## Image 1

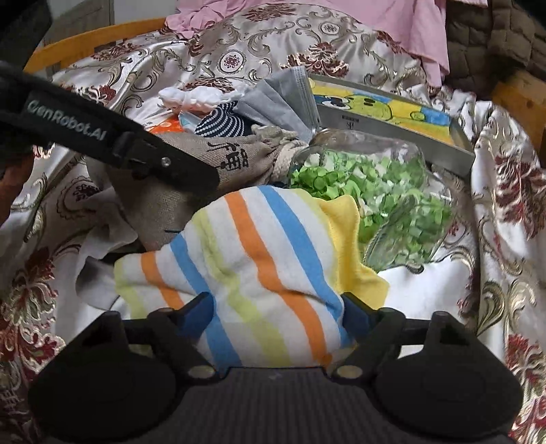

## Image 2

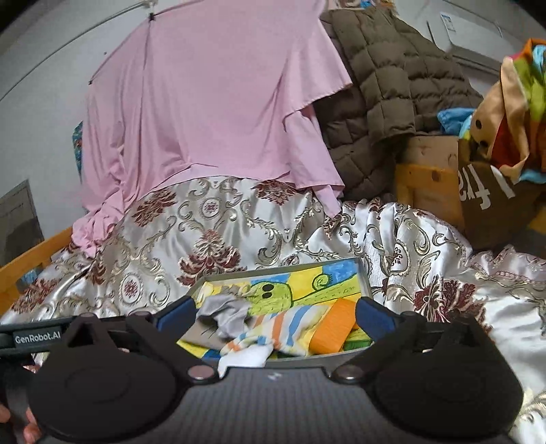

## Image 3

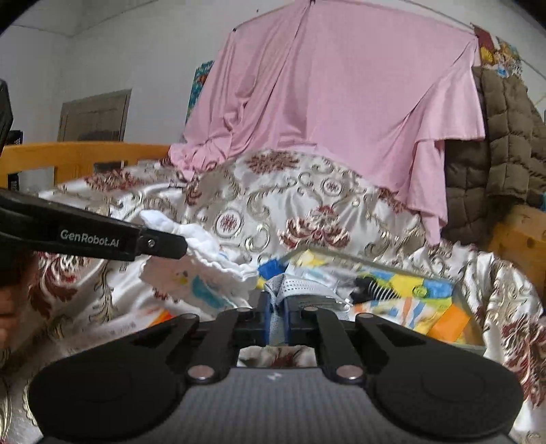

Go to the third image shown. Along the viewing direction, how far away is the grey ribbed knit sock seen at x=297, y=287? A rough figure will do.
The grey ribbed knit sock seen at x=297, y=287 sits about 13 centimeters away.
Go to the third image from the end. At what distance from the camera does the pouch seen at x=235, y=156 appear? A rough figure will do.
Roughly 17 centimeters.
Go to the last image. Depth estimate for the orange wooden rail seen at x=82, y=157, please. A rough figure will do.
I'd say 46 centimeters.
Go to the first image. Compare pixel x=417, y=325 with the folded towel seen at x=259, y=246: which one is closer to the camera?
It's pixel x=417, y=325.
